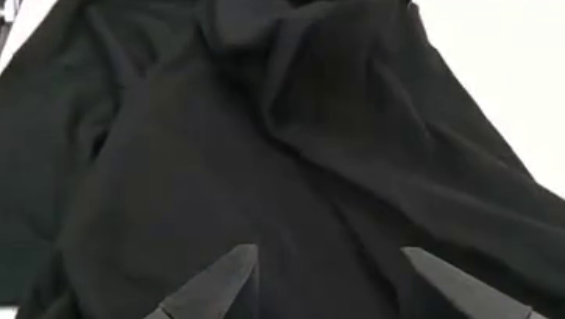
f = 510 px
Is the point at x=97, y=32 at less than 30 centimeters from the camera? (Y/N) N
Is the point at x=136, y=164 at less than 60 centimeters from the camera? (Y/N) Y
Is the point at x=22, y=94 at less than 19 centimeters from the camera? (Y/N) N
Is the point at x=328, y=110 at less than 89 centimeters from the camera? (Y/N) Y
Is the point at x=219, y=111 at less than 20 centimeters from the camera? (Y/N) N
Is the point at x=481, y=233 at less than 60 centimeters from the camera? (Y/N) Y
